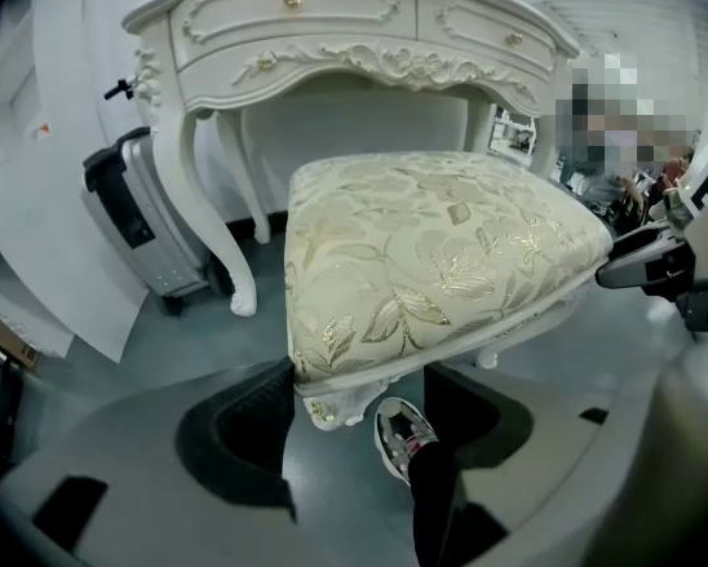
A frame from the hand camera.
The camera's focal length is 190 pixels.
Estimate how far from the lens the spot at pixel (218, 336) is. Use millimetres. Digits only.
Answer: 537
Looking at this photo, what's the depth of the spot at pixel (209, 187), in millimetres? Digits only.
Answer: 637
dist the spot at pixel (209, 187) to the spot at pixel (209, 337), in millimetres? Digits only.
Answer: 581
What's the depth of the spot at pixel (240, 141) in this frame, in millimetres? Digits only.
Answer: 498
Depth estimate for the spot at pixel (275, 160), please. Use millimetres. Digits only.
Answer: 634
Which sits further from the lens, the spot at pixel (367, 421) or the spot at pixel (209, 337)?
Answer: spot at pixel (209, 337)
